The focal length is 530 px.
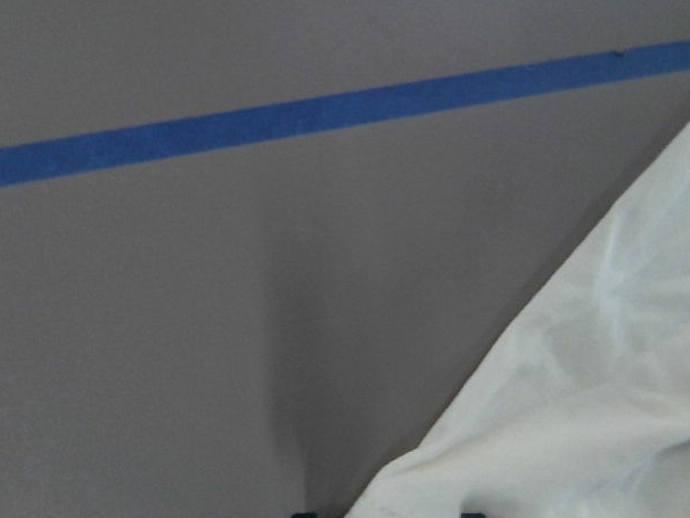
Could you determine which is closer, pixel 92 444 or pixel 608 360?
pixel 92 444

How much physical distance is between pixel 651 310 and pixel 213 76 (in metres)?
0.154

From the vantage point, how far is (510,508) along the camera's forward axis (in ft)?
0.495

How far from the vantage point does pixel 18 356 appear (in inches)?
5.65

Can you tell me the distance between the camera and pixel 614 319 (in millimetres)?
168

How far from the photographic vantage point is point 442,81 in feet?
0.529

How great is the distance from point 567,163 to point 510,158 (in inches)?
0.78

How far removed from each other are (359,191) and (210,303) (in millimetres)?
54

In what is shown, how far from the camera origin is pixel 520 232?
167 mm

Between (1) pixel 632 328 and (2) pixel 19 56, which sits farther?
(1) pixel 632 328

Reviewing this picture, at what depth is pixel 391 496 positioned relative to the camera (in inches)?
5.96

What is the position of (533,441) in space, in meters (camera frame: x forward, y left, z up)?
(0.156, -0.056, -0.054)

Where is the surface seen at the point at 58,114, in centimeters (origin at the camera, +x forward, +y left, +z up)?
(14.3, 7.7, 3.9)

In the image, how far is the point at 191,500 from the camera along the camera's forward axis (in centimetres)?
15.3

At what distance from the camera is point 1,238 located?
142mm

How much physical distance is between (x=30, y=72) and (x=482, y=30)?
130mm

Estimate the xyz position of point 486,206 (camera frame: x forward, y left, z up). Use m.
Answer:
(0.165, -0.044, 0.016)

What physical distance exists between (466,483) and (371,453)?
2.9 centimetres

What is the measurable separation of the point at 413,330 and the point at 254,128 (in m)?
0.077

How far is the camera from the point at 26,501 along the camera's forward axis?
14.5cm

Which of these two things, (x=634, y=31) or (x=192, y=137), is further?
(x=634, y=31)
